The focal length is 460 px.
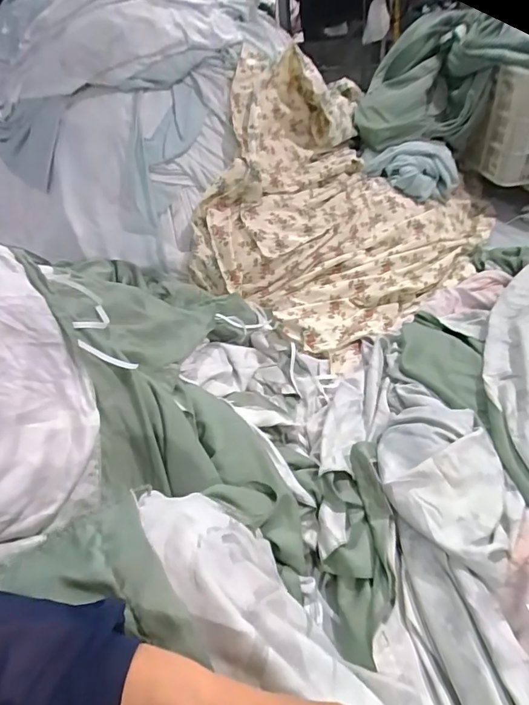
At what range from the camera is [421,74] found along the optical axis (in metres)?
1.692

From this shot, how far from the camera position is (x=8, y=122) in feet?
4.947

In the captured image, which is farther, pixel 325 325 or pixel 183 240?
pixel 183 240

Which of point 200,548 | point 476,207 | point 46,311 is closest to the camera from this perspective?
point 200,548

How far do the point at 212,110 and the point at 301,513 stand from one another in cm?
120.4

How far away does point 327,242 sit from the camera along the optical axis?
1340mm

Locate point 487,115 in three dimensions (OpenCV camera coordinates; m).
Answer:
(0.789, -0.840, 1.618)

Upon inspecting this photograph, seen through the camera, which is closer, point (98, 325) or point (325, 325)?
point (98, 325)

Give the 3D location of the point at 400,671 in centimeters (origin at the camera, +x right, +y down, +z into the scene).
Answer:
(18.2, 42.5, 60.9)

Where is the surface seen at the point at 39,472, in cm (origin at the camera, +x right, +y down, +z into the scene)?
(-29.2, 15.6, 59.2)

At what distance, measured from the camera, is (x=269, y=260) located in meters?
1.291

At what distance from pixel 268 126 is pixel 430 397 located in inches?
41.55

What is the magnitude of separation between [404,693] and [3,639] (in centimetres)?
52.9

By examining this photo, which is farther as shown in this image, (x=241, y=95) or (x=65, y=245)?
(x=65, y=245)

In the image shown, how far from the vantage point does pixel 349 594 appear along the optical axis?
69.7cm

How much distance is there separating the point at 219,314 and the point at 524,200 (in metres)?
1.300

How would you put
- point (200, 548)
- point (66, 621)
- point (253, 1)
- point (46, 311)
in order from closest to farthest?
point (66, 621)
point (200, 548)
point (46, 311)
point (253, 1)

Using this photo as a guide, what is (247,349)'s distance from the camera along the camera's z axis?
3.483ft

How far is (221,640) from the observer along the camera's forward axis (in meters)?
0.312

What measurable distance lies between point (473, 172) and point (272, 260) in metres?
1.053

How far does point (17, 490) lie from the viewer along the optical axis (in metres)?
0.557

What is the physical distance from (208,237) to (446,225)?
2.504 ft

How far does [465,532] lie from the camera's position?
65.2cm
